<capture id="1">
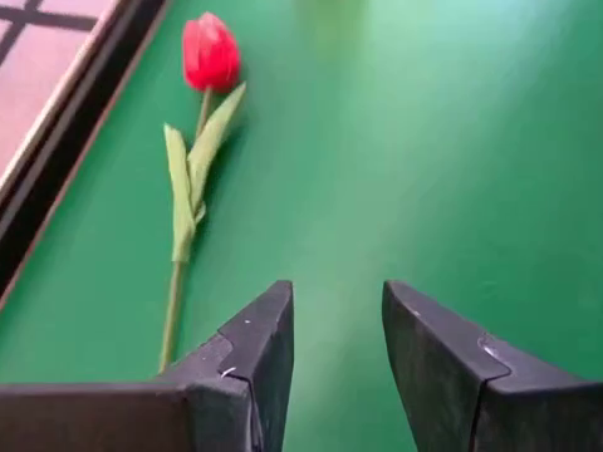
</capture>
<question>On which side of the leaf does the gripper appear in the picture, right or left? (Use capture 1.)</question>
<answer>Right</answer>
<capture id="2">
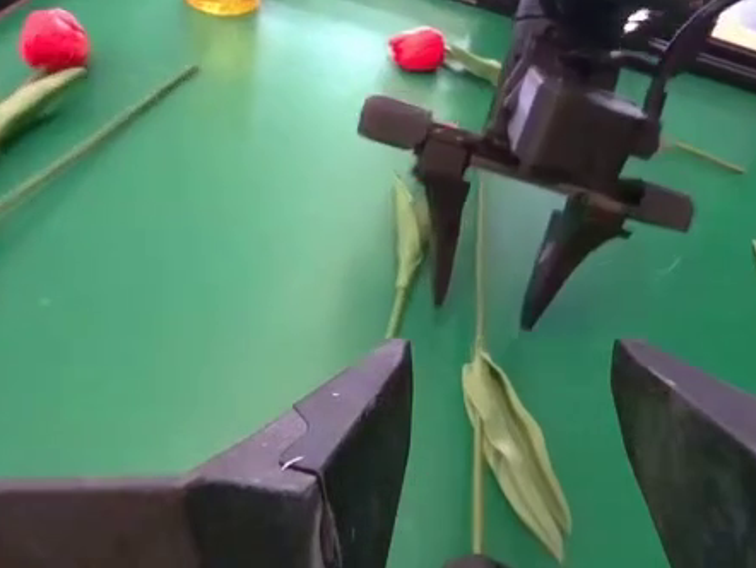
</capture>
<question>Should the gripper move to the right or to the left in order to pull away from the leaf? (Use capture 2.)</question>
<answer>Left</answer>
